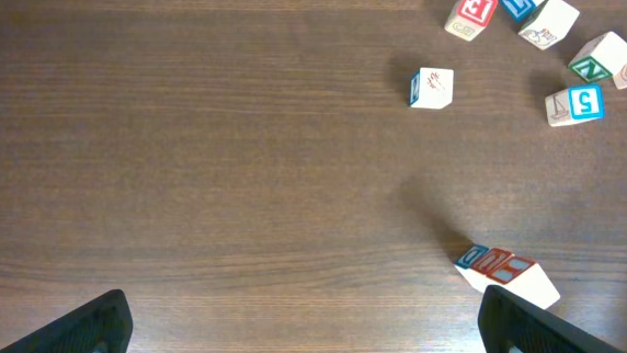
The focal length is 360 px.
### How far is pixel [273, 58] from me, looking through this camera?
0.353 metres.

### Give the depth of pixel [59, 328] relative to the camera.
0.069 metres.

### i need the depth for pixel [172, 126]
0.346 metres.

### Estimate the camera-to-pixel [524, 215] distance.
0.353 metres.

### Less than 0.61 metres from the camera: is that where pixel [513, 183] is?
Yes.

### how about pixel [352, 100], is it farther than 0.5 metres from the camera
No.

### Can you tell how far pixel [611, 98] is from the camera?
0.363 metres.

